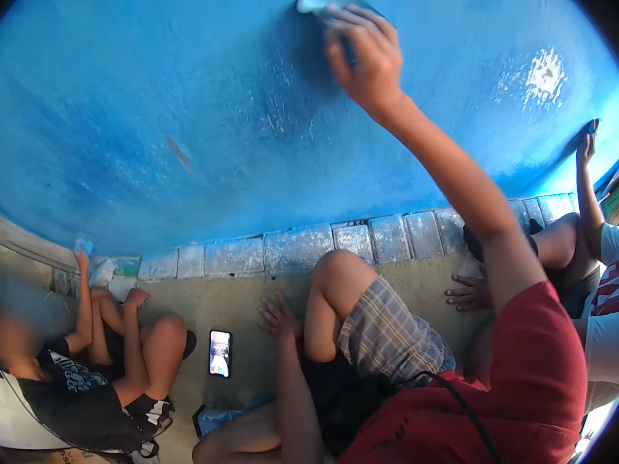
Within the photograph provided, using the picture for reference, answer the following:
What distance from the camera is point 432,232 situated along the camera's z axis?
0.646 metres

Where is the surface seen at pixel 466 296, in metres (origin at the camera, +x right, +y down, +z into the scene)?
(0.450, 0.180, 0.552)

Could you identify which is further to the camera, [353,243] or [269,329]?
[353,243]

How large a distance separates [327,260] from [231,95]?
39.4 cm

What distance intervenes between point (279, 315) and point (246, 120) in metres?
0.488

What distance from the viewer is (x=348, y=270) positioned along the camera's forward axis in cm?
51.0

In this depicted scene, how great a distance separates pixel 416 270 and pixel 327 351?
0.329m

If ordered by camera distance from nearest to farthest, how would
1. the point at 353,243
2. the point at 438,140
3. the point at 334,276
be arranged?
the point at 438,140
the point at 334,276
the point at 353,243

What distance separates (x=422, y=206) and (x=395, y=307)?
0.344m

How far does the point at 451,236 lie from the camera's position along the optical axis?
63.5 cm

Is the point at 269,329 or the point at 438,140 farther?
the point at 269,329

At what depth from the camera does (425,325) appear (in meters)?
0.494

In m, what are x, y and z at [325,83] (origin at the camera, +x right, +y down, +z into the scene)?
(0.025, -0.203, 0.279)

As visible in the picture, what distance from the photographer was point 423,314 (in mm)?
562

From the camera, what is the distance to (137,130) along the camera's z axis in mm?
287

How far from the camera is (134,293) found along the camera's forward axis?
607mm

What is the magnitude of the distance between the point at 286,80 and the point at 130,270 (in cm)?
100.0

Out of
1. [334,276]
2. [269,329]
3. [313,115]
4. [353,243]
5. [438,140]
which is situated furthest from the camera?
[353,243]

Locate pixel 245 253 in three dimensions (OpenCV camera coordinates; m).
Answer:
(-0.198, 0.065, 0.716)

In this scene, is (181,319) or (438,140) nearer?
(438,140)

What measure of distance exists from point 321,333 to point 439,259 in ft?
1.303

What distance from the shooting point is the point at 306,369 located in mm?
492

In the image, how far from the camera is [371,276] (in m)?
0.503
